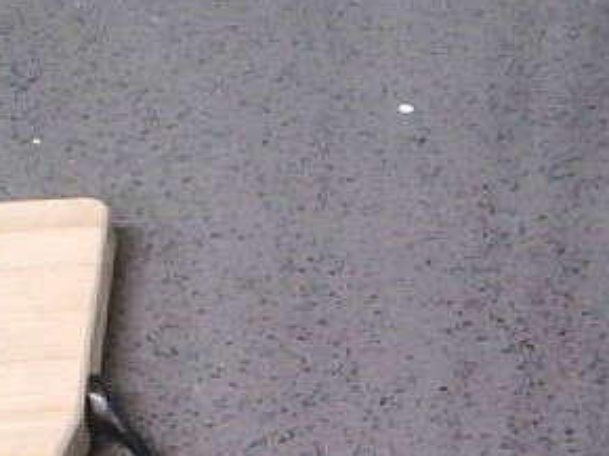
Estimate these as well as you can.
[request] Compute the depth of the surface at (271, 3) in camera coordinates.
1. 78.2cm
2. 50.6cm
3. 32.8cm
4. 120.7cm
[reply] 2
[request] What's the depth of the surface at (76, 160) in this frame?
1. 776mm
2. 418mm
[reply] 2
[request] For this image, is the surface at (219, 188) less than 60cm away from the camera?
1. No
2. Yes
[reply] 2
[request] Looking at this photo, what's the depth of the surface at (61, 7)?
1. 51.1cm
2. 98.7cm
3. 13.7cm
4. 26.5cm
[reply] 1
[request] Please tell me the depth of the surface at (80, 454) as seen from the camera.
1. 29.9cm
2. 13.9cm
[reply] 1
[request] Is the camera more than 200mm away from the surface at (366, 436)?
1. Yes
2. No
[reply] 1
